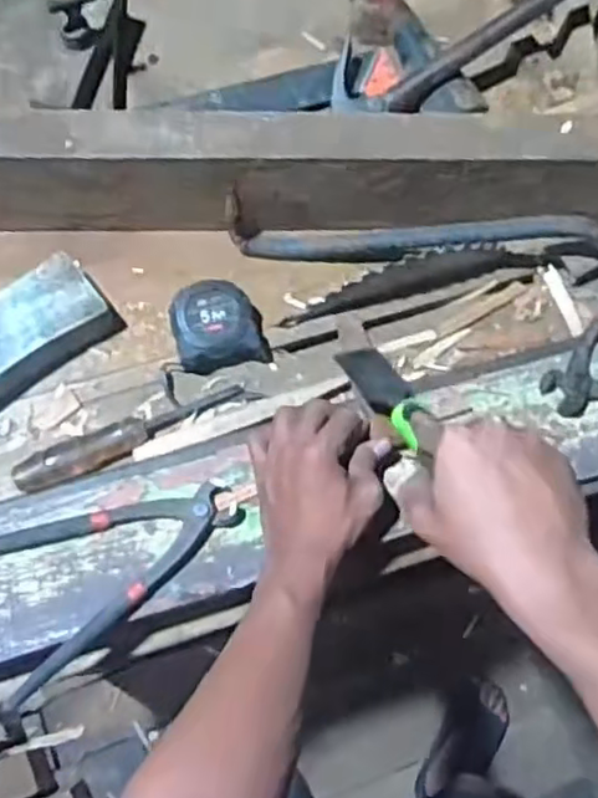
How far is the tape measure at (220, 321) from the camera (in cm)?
68.0
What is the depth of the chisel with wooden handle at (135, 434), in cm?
66.3
